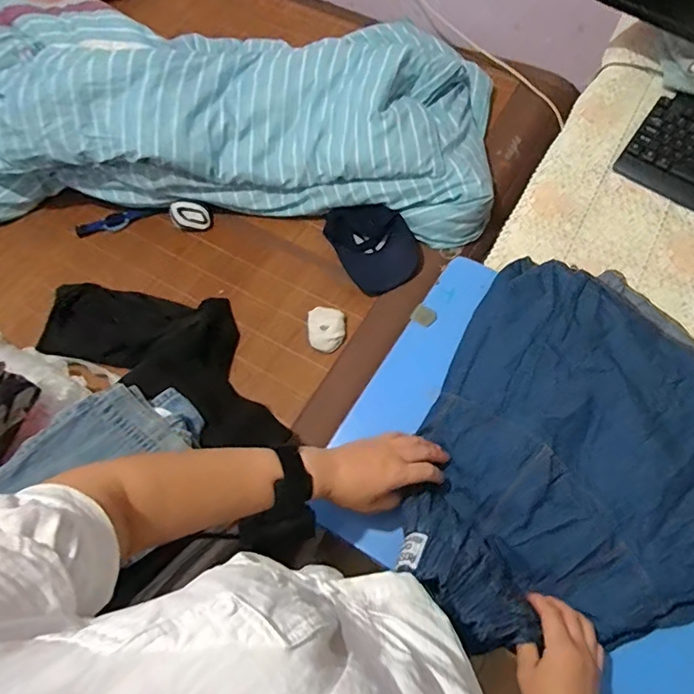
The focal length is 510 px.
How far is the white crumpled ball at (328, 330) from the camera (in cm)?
105.3
